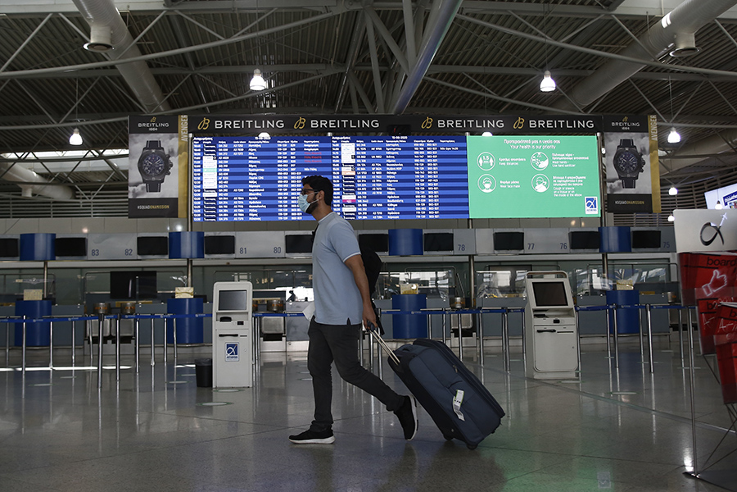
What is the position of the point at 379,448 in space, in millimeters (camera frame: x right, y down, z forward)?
(65, 1183, 3895)

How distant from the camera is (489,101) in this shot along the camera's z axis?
1752 centimetres

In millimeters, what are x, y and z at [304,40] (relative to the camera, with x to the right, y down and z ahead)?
(-1266, -4040, 13141)

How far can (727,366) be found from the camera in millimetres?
3125

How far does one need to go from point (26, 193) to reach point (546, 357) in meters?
19.8

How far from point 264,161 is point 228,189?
740 millimetres

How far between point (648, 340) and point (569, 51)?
24.8 ft

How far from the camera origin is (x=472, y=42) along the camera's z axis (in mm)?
13336

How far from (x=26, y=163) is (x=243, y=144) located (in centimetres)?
1452

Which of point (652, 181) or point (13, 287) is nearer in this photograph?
point (652, 181)

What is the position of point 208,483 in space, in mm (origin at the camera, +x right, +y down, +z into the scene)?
(-756, 1120, 3152)

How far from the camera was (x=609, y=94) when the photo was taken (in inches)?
655

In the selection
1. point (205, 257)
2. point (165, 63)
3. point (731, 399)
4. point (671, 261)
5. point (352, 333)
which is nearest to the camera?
point (731, 399)

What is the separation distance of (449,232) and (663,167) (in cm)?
1429

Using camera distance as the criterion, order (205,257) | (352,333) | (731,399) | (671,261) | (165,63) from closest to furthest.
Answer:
(731,399) → (352,333) → (205,257) → (165,63) → (671,261)

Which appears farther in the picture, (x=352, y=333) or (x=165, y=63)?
(x=165, y=63)

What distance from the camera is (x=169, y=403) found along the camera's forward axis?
613cm

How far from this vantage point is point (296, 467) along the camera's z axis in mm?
3438

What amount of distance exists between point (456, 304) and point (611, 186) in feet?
10.7

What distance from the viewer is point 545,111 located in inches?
725

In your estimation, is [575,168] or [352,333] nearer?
[352,333]

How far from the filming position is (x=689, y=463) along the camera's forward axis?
339cm

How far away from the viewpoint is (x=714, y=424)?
4.56 metres
